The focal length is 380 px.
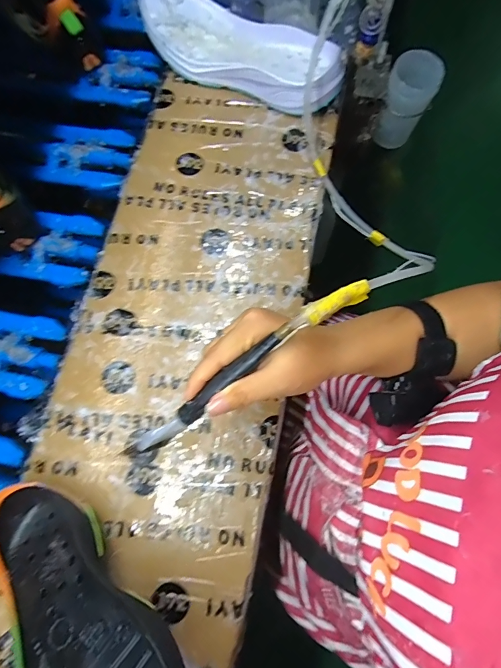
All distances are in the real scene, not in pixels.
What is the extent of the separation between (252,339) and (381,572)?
0.16 metres

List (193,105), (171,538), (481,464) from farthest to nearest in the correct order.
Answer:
(193,105), (171,538), (481,464)

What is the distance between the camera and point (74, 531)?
0.32m

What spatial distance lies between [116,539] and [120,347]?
0.18 m

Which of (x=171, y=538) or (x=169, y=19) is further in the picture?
(x=169, y=19)

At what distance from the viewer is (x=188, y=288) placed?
1.377 feet

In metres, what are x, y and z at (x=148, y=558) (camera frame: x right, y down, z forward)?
(-0.093, 0.206, 0.352)

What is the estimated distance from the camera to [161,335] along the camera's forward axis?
0.41m

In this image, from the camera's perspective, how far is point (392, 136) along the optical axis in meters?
0.65

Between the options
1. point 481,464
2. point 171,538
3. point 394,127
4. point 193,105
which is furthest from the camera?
point 394,127

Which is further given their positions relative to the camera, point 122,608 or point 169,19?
point 169,19

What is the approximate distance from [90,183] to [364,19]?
412mm

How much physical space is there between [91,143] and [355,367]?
0.48 meters

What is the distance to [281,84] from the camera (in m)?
0.45

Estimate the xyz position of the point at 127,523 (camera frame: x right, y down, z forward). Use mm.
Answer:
(-115, 178, 360)

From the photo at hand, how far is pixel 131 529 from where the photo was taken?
1.180ft

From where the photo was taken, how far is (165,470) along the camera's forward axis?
1.225ft

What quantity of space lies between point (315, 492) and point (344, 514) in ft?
0.12

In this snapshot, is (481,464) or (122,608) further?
(122,608)

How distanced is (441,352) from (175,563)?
0.30 meters

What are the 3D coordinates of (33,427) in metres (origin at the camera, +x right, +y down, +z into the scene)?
(-0.226, 0.097, 0.402)

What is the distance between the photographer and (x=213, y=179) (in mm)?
458

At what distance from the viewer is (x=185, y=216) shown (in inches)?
17.53
